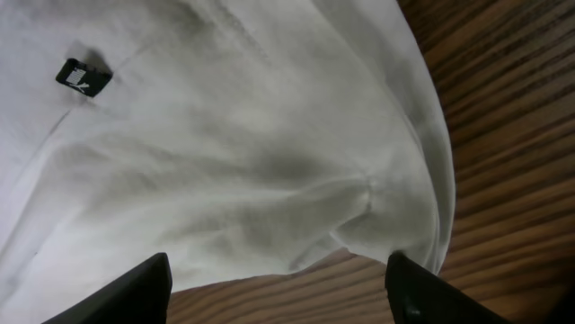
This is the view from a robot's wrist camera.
(1) distance camera pixel (122, 264)
Solution: About 7.2 inches.
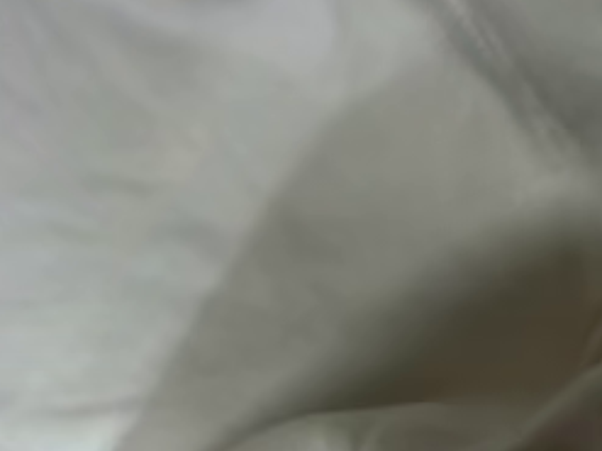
(2) distance camera pixel (59, 30)
Solution: About 7.7 inches.
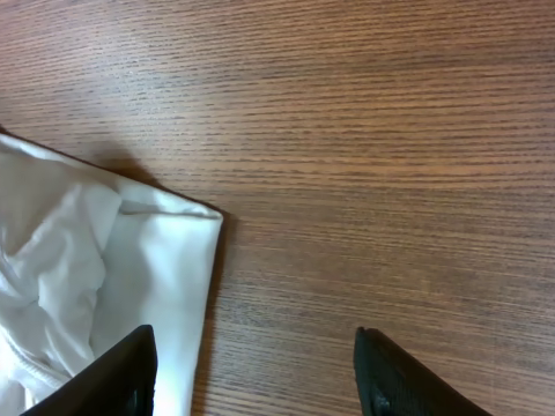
(3) distance camera pixel (448, 390)
Solution: About 2.5 inches.
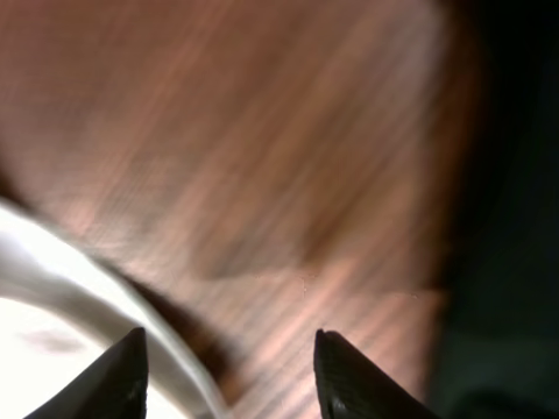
(4) distance camera pixel (5, 277)
Solution: About 4.3 inches.
